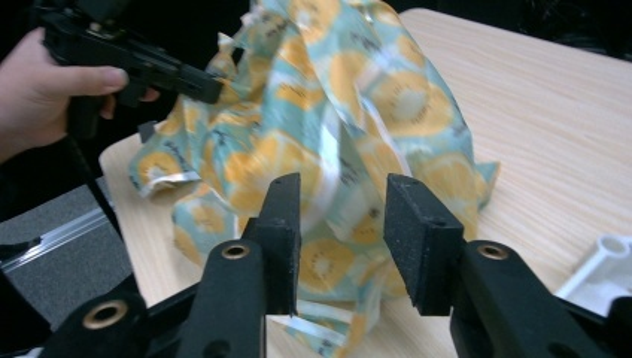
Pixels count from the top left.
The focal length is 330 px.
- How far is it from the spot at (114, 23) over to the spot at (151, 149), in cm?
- 11.3 centimetres
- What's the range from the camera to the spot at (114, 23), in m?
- 0.274 metres
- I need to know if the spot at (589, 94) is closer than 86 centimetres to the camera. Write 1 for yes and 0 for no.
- 1
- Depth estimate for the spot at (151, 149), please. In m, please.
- 0.314 metres
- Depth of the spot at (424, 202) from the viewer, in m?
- 0.084 metres
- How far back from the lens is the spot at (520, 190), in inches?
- 11.5 inches
